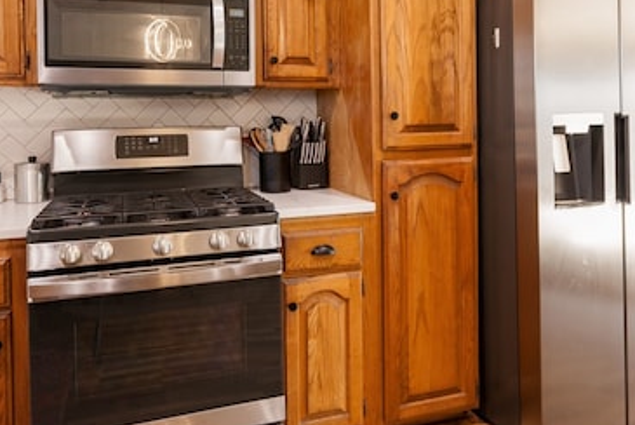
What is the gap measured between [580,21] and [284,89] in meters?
1.28

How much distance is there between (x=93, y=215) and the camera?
1.79 meters

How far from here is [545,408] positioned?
6.89 ft

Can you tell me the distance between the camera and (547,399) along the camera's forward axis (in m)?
2.10

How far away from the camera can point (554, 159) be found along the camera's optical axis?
6.67 ft

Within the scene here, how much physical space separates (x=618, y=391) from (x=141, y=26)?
2.31m

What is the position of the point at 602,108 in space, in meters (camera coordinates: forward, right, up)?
(2.05, 1.07, 0.39)

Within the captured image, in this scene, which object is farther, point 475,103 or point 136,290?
point 475,103

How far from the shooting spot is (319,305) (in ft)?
6.78

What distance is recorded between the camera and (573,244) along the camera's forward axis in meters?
2.07

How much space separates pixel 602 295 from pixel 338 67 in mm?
1381

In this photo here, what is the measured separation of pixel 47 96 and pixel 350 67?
130 cm

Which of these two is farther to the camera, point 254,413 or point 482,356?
point 482,356

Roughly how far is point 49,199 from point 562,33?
6.88 ft

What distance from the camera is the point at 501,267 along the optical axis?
7.31ft

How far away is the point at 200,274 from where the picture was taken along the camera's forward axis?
5.88 feet

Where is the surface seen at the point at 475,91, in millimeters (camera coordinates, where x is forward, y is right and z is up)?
(2226, 651, 503)

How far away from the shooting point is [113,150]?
2.22 m

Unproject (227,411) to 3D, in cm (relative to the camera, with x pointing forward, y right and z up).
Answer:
(189, -30, -66)

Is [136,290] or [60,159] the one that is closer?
[136,290]

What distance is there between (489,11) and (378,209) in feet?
3.00
